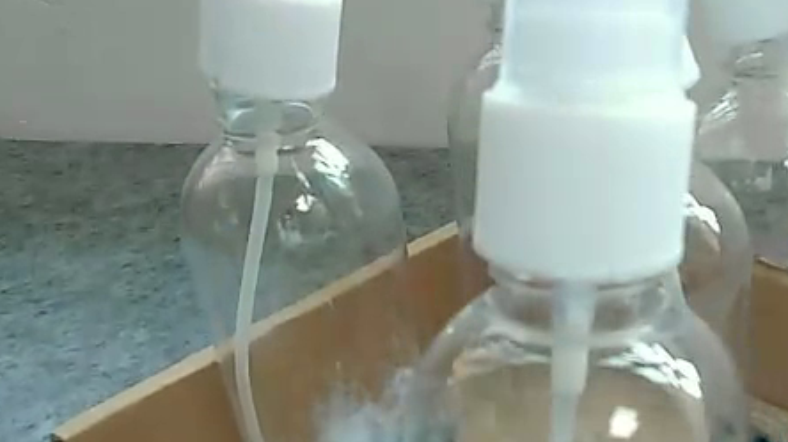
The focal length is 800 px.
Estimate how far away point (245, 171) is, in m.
0.14
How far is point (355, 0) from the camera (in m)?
0.36
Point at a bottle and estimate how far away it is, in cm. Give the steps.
Pixel: (291, 203)
Edge pixels: (182, 218), (389, 175)
Size in the image = √((389 - 182)² + (218 - 175)²) = 211 px
Actual size ≈ 3.8 cm
Distance from the camera = focal length · actual size / size in the image = 800 · 3.8 / 211 = 14.4 cm
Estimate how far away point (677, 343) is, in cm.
8.7
